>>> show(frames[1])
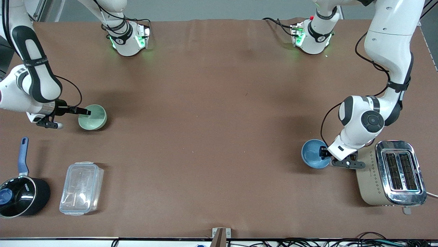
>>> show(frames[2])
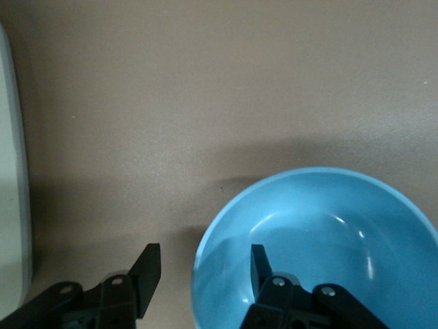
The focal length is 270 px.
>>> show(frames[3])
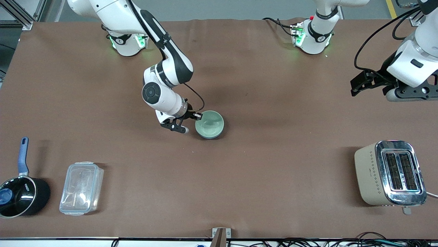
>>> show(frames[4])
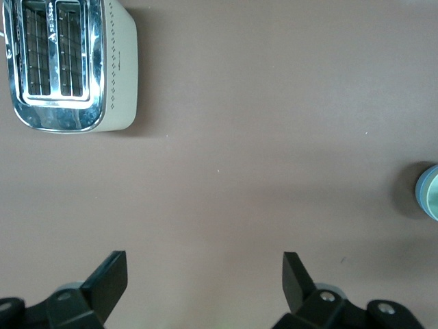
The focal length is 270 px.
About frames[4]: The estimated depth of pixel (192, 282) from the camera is twenty-six inches.
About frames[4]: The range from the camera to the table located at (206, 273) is twenty-six inches.
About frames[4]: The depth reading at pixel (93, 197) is twenty-five inches.
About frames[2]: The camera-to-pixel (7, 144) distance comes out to seven inches.
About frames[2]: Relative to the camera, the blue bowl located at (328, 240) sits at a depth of seven inches.
